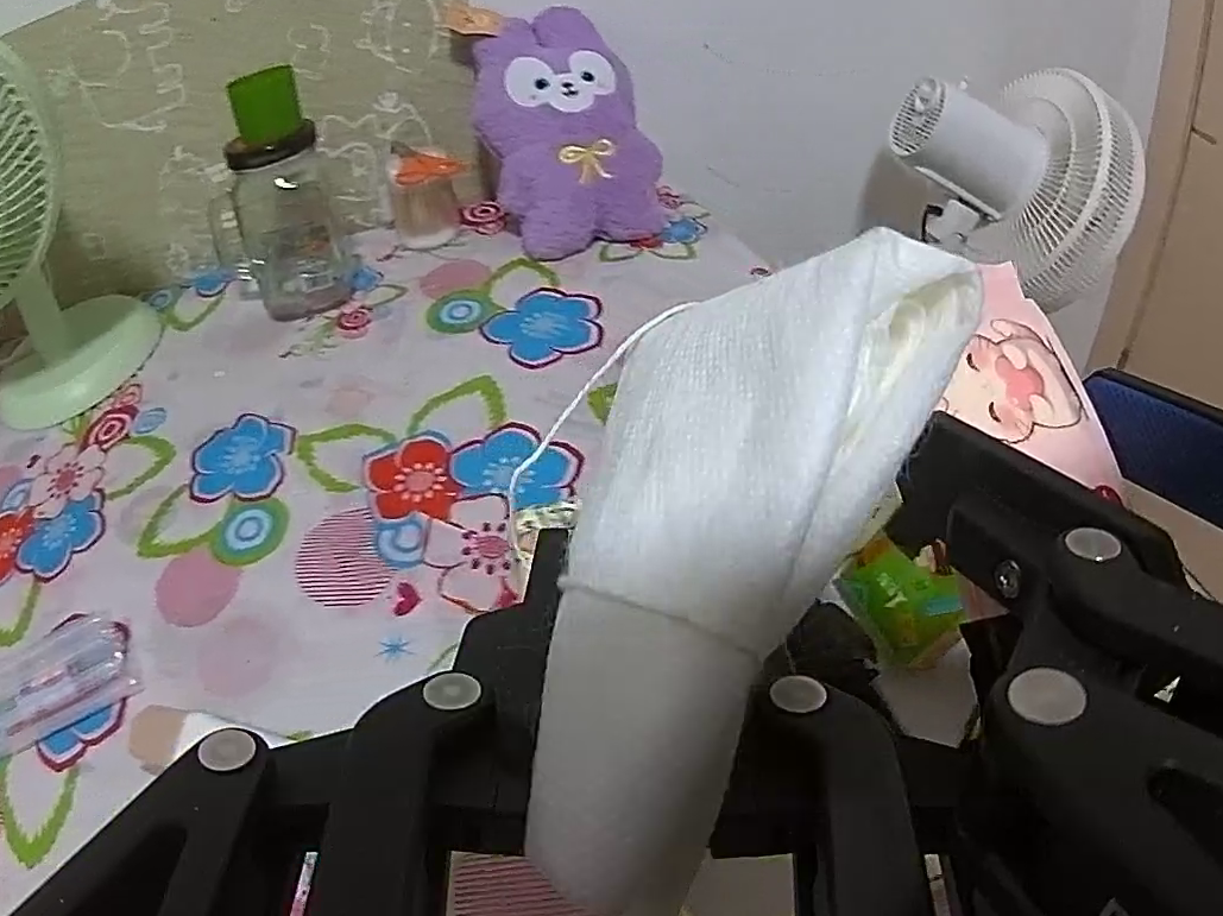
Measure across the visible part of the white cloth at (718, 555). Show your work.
True size: about 2.6 cm
Endpoints: (588, 489), (811, 602)
Apparent size = sqrt((811 - 588)^2 + (602 - 489)^2) = 250 px
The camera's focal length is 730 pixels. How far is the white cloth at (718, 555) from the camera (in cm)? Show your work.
Distance = focal length * true size / apparent size = 730 * 2.6 / 250 = 7.6 cm
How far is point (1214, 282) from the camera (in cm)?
86.8
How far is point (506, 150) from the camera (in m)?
0.57
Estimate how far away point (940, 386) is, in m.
0.08
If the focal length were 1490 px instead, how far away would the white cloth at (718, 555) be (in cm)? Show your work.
Distance = focal length * true size / apparent size = 1490 * 2.6 / 250 = 15.5 cm
